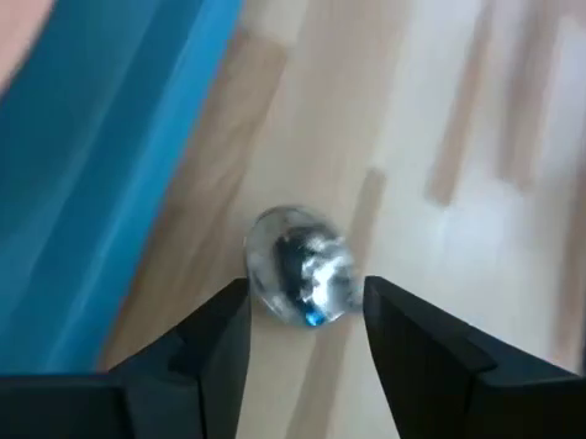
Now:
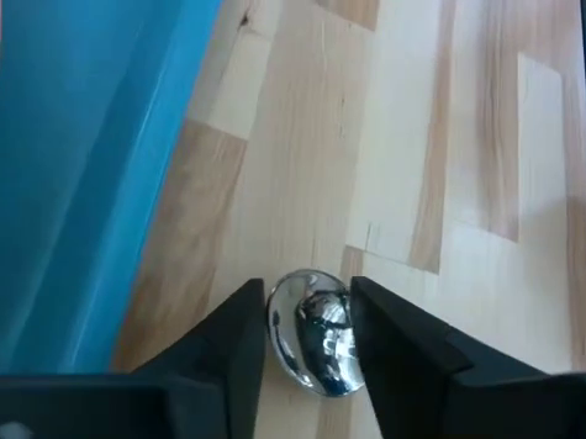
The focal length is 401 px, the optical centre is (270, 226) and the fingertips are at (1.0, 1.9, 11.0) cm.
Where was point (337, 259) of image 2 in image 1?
[359, 183]
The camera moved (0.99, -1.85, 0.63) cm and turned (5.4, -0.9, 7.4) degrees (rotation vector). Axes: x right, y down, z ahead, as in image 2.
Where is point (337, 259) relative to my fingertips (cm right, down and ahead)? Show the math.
Same point in image 1: (359, 183)
Lens distortion: small
Without the rotation = (359, 183) rotated by (-5.4, 0.9, -7.4) degrees = (361, 209)
Parallax in y = 209 − 259 = -50 px
Pixels from centre = 209 − 226 = -17 px
Depth = (focal length × move down − pixels from centre × move ahead) / parallax = (401 × (-1.85) − (-17) × 0.63) / (-50) = (-741.85 − (-10.71)) / (-50) = -731.14 / (-50) = 14.6 cm
Right of the camera = (x − centre x) × depth / focal length = (337 − 270) × 14.6 / 401 = 2.4 cm
Down from the camera = (y − centre y) × depth / focal length = (259 − 226) × 14.6 / 401 = 1.2 cm
Offset = (right, down, depth) − fingertips = (2.4, 1.2, 14.6) − (1.0, 1.9, 11.0) = (1.4, -0.7, 3.6) cm
If I closed now, would that point be between the fingertips? no
